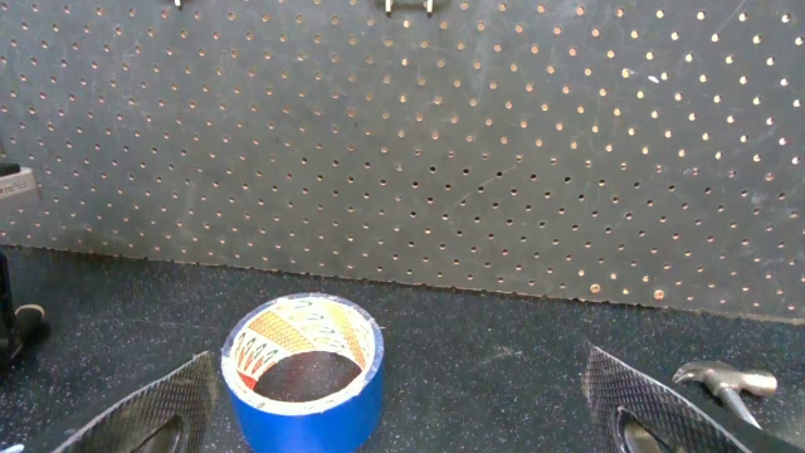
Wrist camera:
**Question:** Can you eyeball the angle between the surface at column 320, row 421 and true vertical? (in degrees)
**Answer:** 3°

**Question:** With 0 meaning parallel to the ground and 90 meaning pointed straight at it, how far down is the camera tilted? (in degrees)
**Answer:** 31°

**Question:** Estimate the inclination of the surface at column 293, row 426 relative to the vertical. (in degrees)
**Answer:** 3°

